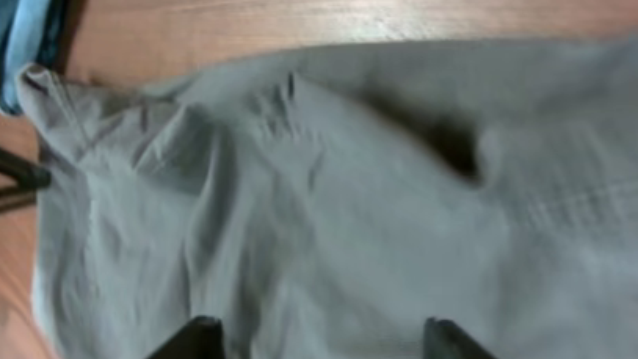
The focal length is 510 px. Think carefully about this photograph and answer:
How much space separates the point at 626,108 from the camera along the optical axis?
0.524 ft

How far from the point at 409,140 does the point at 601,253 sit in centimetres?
8.2

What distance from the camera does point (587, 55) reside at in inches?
6.55

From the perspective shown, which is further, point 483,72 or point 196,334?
point 483,72

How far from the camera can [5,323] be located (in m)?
0.597

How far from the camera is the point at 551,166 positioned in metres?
0.174

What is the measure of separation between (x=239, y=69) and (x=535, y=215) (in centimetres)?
17.8

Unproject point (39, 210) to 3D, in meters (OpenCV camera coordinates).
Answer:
(-0.245, 0.027, 0.448)

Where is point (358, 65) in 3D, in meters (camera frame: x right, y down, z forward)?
(0.018, -0.053, 0.231)

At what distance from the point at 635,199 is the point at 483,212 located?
5.1 cm

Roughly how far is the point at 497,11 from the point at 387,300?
0.130m

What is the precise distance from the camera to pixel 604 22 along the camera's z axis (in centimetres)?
16.3

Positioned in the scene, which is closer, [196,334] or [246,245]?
[196,334]

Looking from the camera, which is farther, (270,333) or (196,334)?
(270,333)

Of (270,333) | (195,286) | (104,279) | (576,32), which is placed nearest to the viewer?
(576,32)

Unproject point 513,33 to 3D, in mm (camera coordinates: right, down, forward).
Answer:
(71, -53, 183)

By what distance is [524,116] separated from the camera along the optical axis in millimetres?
182

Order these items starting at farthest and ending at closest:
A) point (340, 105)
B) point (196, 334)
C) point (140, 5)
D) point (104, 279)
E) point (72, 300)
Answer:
point (72, 300)
point (104, 279)
point (140, 5)
point (340, 105)
point (196, 334)

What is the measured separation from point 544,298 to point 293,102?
144 millimetres

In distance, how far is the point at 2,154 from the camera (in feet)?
1.238

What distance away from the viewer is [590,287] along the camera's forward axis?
0.170 metres

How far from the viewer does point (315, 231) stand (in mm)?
257

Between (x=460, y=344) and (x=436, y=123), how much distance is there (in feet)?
0.454
